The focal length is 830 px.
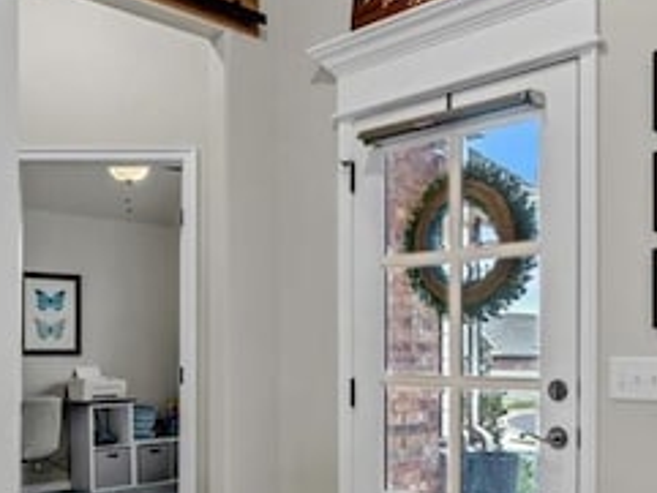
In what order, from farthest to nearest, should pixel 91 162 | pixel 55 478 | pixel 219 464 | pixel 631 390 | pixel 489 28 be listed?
1. pixel 55 478
2. pixel 91 162
3. pixel 219 464
4. pixel 489 28
5. pixel 631 390

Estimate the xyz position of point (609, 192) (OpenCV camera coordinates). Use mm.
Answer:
(792, -145, 2337)

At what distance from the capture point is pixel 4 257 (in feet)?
8.43

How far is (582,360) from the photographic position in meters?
2.33

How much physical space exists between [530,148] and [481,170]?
19 centimetres

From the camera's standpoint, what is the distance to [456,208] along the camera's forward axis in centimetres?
277

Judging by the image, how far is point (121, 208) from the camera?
780 cm

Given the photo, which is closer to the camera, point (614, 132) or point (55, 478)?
point (614, 132)

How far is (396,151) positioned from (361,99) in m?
0.24

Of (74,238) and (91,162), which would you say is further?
(74,238)

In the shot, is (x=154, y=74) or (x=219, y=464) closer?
(x=219, y=464)

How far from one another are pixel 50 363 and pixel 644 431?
20.8ft

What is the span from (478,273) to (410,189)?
440 mm

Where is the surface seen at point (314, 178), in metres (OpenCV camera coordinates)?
(-0.04, -0.25, 3.30)

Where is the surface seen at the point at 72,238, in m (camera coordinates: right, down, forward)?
(-2.34, -0.03, 7.90)

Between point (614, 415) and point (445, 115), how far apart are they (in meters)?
1.11

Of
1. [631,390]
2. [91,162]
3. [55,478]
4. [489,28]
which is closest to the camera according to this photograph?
[631,390]

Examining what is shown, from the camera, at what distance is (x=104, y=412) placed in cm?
741

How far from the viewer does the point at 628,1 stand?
238 centimetres

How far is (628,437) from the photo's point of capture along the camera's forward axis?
2207mm

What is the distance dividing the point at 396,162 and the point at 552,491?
128cm

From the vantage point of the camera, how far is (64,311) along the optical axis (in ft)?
25.3

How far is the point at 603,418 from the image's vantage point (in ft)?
7.43
